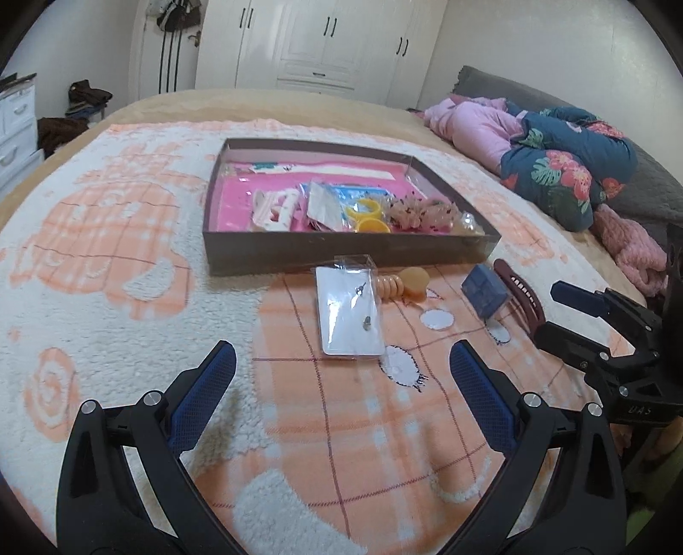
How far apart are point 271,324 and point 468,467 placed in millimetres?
150

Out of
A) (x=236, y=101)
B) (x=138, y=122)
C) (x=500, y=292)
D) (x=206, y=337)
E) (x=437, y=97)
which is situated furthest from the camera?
(x=437, y=97)

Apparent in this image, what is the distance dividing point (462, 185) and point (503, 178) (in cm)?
34.8

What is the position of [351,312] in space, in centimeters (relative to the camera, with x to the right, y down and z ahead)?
(0.6, 2.5, 15.9)

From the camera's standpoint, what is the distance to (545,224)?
0.477 m

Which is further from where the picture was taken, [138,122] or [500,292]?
[138,122]

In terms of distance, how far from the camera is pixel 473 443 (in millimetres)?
117

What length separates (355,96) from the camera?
228.1 cm

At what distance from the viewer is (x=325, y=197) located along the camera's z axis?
257mm

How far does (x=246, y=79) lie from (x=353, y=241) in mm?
2584

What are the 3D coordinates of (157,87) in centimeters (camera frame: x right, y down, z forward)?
(-206.8, -208.0, 184.7)

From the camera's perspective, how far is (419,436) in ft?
0.391

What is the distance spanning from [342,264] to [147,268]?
0.151 m

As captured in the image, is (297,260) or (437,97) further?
(437,97)

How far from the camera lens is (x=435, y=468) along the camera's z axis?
0.105m

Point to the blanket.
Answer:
(107, 325)

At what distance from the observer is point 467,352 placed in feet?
0.312

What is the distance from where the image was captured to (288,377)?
5.23 inches
